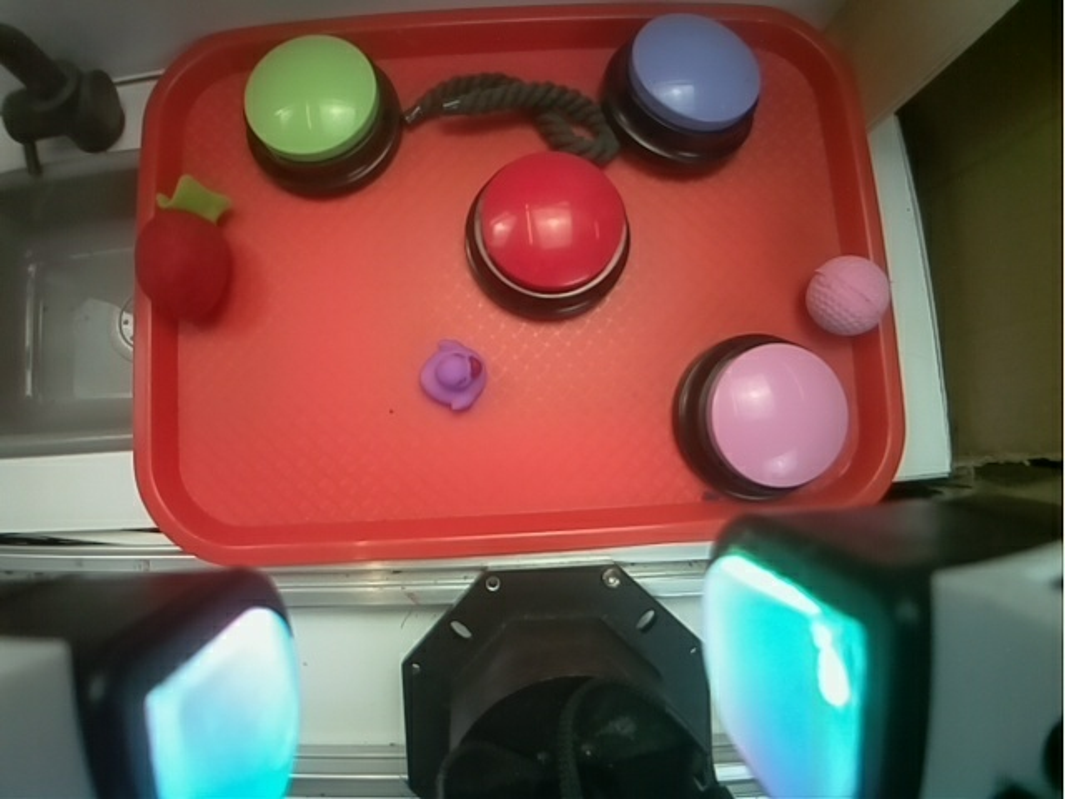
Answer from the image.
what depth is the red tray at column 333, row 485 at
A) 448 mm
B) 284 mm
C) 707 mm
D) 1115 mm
B
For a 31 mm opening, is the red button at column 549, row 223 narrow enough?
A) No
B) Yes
A
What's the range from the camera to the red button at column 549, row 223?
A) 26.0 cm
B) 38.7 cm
A
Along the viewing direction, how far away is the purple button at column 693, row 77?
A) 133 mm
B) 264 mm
B
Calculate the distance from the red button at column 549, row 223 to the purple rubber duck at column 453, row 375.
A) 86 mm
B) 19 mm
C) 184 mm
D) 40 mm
A
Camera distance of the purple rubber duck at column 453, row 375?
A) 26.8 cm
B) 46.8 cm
A
